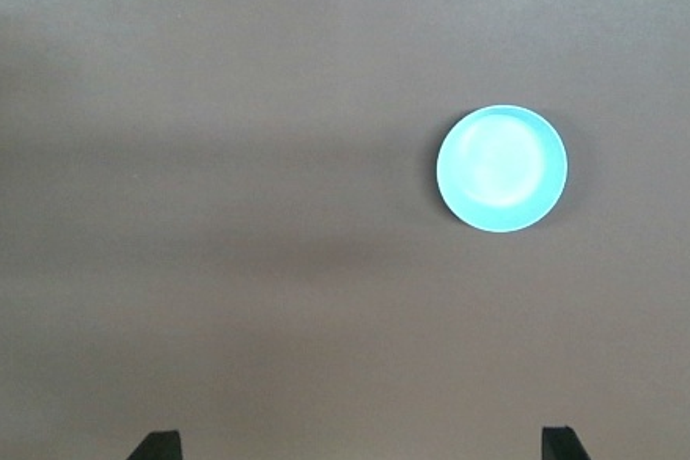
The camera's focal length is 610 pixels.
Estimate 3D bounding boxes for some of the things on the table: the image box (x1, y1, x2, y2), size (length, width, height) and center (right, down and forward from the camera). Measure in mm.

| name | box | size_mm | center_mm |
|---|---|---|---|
| light blue round bowl | [437, 105, 567, 232] | [118, 117, 32] | [151, -60, 580] |

